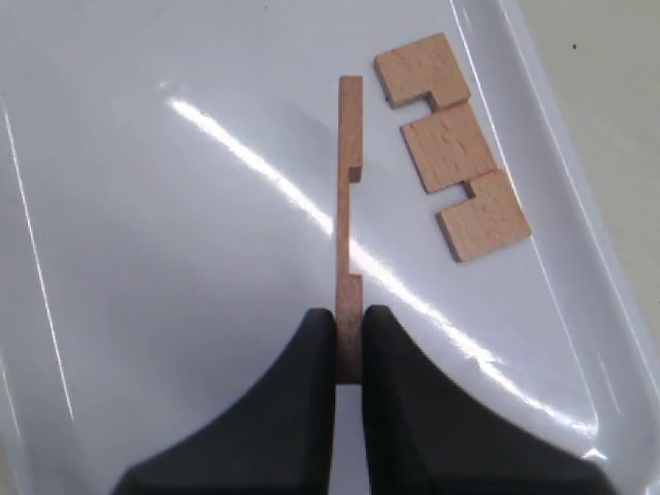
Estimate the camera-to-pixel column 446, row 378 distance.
roughly 8.3 centimeters
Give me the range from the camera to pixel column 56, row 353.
roughly 16.3 centimeters
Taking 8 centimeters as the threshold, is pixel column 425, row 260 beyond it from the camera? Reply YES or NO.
YES
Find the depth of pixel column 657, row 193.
roughly 17.4 centimeters
